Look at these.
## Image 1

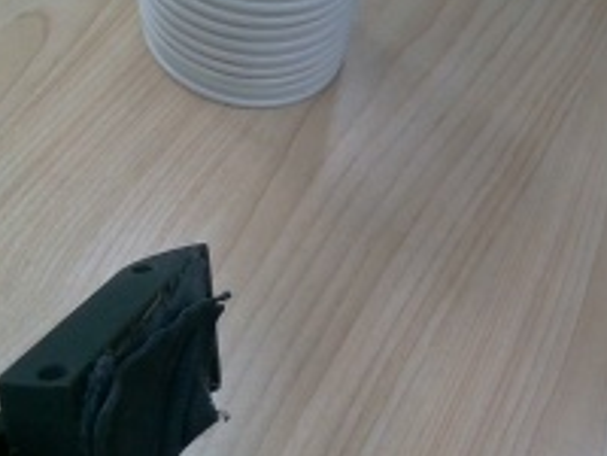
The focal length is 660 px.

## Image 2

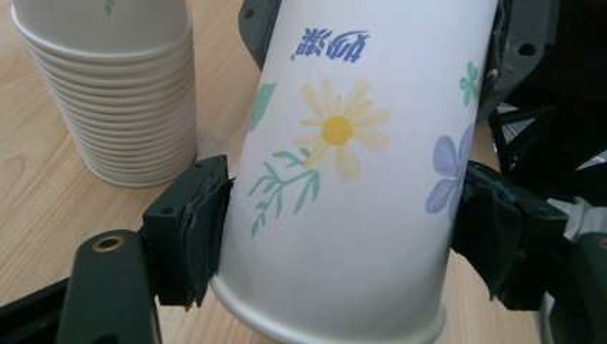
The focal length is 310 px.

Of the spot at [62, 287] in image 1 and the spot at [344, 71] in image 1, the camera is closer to the spot at [62, 287] in image 1.
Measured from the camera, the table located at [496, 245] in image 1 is 220mm away.
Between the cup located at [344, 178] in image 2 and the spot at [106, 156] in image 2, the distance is 167mm.
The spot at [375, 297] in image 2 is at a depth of 61mm.
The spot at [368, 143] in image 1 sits 236mm from the camera.
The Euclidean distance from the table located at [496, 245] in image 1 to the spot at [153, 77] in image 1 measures 131mm.
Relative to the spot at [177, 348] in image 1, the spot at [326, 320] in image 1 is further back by 124mm.
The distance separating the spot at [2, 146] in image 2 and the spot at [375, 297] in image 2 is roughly 246mm.
